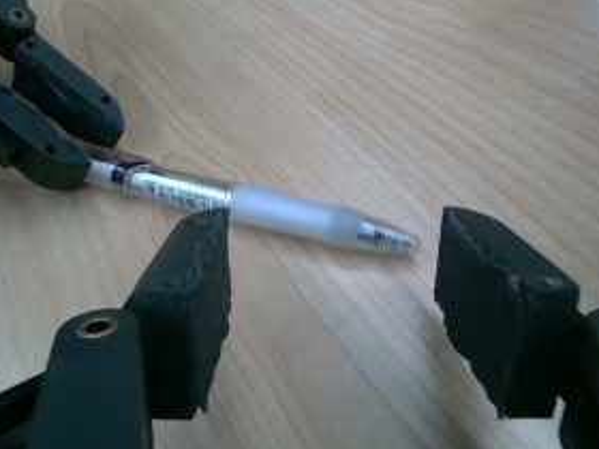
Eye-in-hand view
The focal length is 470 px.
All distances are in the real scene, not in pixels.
Prompt: Can you measure point (93, 403) to point (200, 390)?
Response: 2.1 centimeters

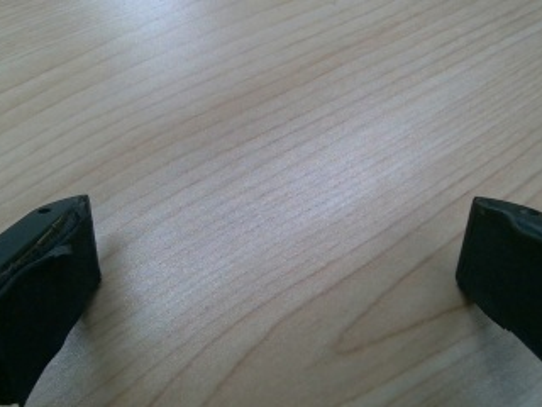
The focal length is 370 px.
Prompt: Can you measure point (351, 202) to point (498, 144)?
Response: 5.2 centimeters

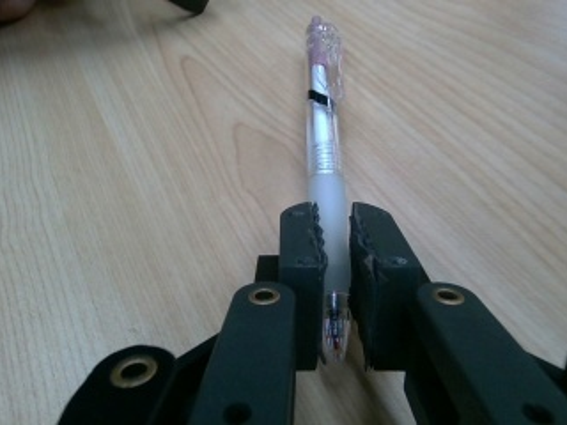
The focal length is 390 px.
Prompt: Can you measure point (491, 192) to point (75, 333)?
Response: 13.8 centimeters

